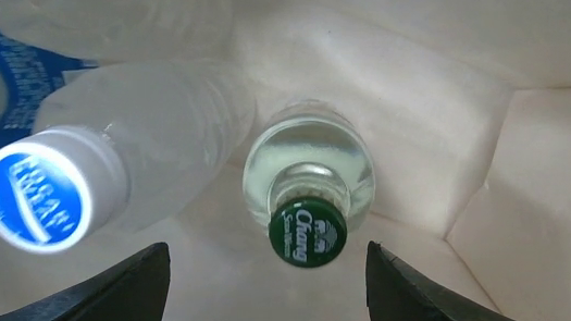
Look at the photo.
Prompt: A tray lid slides in from the camera's right side. Which is hidden last: the green cap located at (x=307, y=226) or the blue-capped bottle located at (x=135, y=137)?
(a) the green cap
(b) the blue-capped bottle
Response: (b)

Prompt: With zero at the image's left edge, would a horizontal ruler reading at the green cap located at (x=307, y=226) exceed one at the blue-capped bottle located at (x=135, y=137)?
(a) yes
(b) no
Response: (a)

